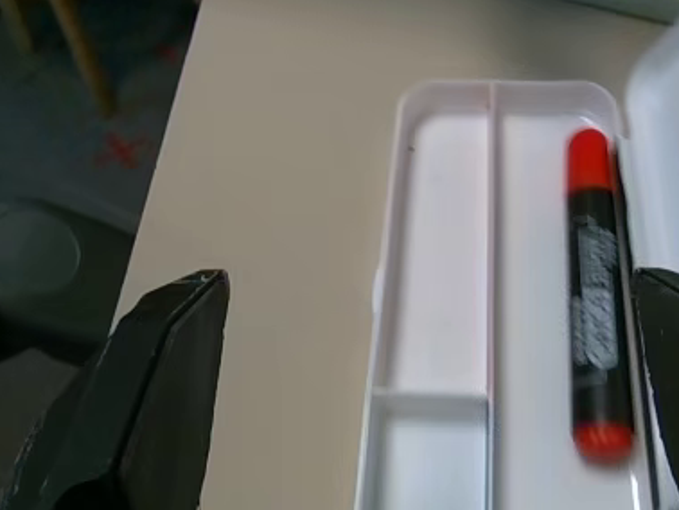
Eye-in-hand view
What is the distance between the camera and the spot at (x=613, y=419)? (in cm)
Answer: 19.9 centimetres
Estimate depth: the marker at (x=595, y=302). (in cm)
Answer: 21.9 centimetres
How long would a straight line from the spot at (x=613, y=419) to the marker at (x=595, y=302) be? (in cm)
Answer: 3.8 centimetres
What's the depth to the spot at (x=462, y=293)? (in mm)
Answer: 239 millimetres
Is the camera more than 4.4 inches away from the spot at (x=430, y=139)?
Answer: yes
